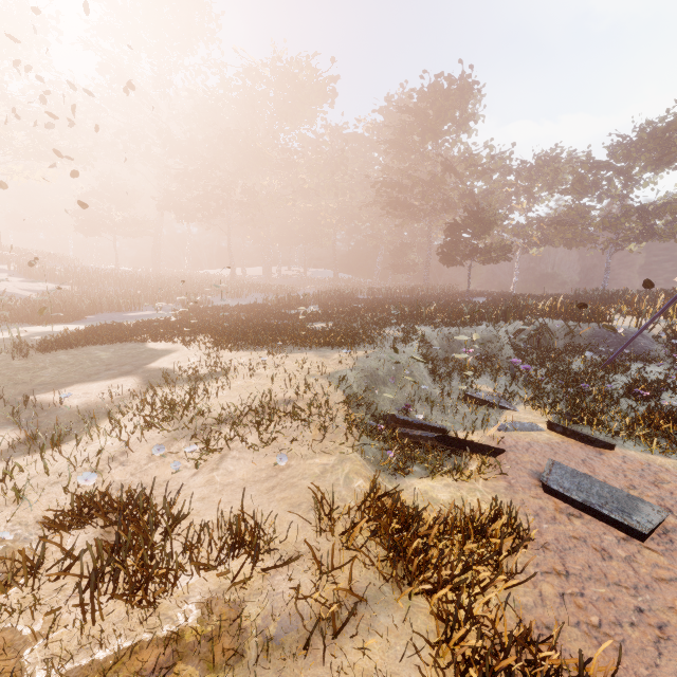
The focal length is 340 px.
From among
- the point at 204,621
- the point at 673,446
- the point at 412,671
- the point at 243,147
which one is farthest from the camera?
the point at 243,147

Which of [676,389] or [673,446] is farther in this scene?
[676,389]

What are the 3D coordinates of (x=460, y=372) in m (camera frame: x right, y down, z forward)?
(4.16, 1.17, 11.54)

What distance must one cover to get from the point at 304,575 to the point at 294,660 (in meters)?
0.83

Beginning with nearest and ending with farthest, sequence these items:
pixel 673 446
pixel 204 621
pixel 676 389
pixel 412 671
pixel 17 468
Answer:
pixel 412 671 < pixel 204 621 < pixel 17 468 < pixel 673 446 < pixel 676 389

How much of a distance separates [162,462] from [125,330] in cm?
1020

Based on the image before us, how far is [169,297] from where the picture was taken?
31.5 m

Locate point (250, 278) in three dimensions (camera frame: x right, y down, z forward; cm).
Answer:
(-1867, -1264, 7156)

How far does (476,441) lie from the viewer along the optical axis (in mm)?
7090

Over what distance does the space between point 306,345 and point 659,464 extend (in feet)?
28.9

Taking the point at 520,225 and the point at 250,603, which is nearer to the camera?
the point at 250,603

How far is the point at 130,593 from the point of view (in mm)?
3207

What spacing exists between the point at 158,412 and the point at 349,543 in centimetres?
506

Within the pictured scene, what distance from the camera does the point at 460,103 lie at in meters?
41.8

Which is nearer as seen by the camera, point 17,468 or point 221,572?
point 221,572

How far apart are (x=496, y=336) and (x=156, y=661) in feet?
47.8

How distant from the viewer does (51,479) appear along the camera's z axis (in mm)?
5098

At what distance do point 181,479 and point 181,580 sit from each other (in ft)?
7.60

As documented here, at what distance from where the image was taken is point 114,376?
32.1ft

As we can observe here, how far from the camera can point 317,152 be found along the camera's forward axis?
173ft

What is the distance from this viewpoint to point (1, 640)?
3002 mm

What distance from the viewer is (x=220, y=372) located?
9.55 meters

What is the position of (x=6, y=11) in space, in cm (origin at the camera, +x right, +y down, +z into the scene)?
(-3208, -3168, 3275)
